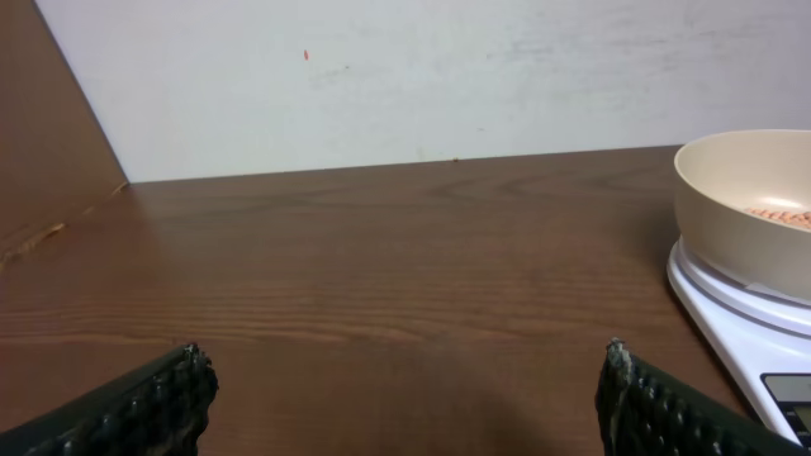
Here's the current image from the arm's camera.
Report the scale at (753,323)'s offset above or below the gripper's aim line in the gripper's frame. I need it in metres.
You'd move 0.100 metres down.
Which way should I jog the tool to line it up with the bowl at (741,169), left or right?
The answer is right.
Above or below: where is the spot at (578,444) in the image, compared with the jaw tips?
The spot at (578,444) appears below the jaw tips in the image.
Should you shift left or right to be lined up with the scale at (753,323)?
Should be right.
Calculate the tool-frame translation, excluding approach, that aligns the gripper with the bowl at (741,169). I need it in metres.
It's 0.278 metres right and 0.033 metres down.
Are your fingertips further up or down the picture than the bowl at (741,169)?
The fingertips are further down in the picture.
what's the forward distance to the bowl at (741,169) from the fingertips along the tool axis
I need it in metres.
Looks like 0.257 metres.
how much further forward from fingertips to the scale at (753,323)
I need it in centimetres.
14.1 centimetres along the approach axis.
